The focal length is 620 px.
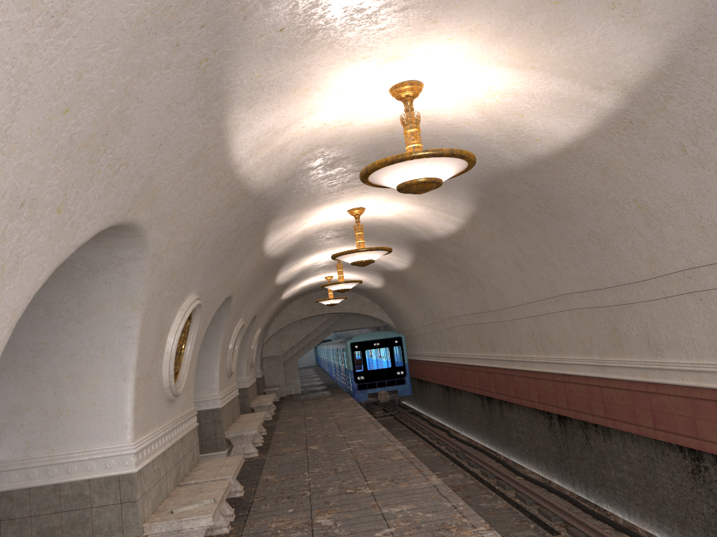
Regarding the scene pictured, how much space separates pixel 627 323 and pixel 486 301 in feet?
15.9

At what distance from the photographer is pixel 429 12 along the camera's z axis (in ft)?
13.8

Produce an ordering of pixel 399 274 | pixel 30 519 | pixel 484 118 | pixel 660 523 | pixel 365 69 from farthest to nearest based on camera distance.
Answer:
pixel 399 274 > pixel 660 523 > pixel 484 118 > pixel 30 519 > pixel 365 69

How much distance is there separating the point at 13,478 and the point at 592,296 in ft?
22.4

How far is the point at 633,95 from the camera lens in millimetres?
4904

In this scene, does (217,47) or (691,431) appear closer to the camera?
(217,47)

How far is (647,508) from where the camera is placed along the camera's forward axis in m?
7.89

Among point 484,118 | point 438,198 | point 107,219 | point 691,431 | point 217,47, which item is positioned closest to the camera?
point 217,47

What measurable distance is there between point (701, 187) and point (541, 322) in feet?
16.8

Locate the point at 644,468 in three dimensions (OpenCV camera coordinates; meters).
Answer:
(3.62, 2.53, 7.85)

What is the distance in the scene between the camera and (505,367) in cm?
1237

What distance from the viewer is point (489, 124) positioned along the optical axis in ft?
20.5

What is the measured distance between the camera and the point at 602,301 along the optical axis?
8.00 meters

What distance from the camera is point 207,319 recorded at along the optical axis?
8.94 m

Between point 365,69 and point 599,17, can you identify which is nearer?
point 599,17

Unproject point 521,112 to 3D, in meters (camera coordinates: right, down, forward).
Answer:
(1.53, -1.47, 5.82)

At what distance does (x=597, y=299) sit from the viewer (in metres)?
8.09

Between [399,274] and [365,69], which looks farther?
[399,274]

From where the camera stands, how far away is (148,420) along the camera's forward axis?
6047 millimetres

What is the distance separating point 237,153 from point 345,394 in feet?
61.2

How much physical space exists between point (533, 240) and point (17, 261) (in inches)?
280

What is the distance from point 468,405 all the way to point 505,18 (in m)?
13.0

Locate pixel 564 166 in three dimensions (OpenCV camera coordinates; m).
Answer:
(2.16, -1.08, 6.53)
